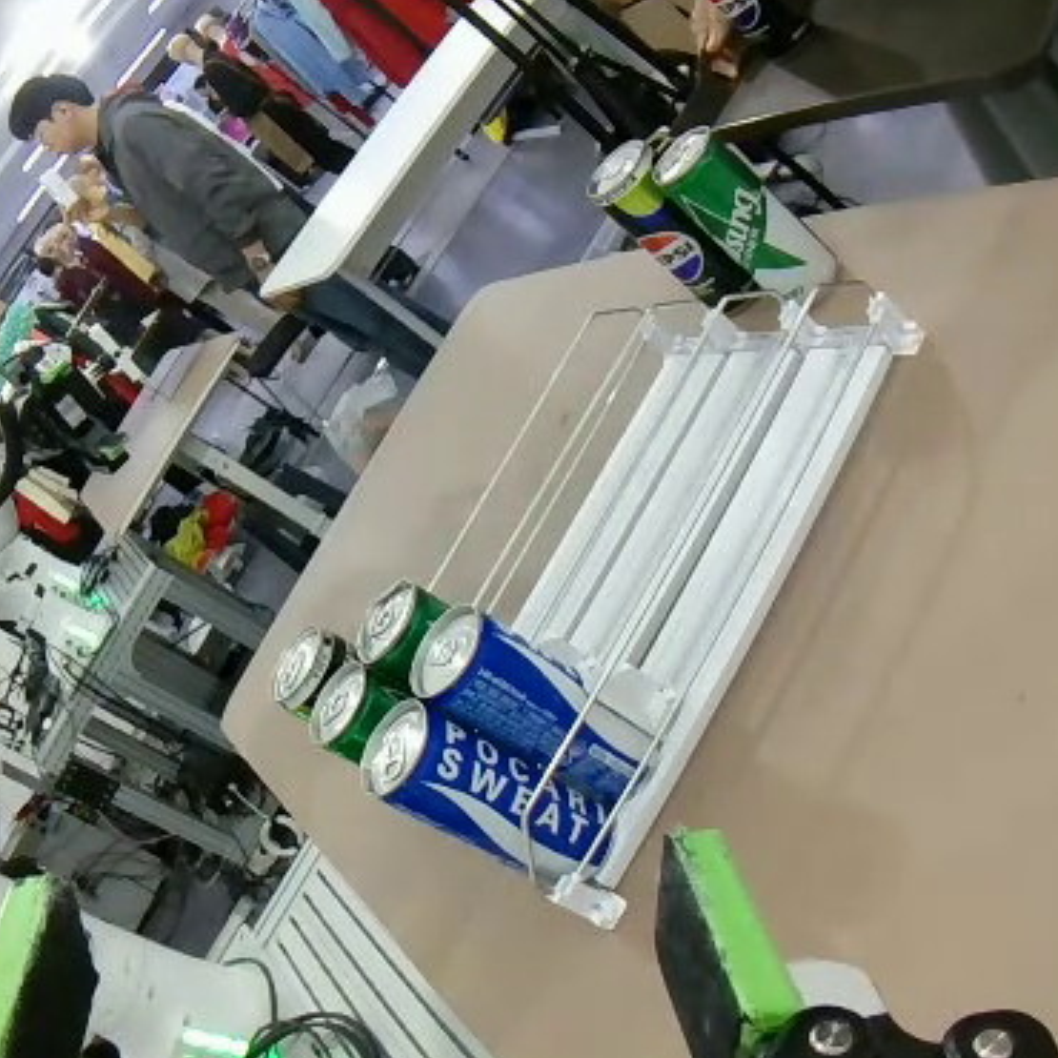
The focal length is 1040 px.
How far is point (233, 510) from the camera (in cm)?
372.1
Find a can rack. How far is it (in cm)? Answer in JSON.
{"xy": [656, 587], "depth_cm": 61.9}
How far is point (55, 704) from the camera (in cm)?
266.1
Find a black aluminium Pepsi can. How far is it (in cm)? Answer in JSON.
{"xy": [624, 190], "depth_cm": 64.8}
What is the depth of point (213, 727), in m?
2.707
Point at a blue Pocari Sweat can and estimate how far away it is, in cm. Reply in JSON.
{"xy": [478, 673], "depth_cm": 48.4}
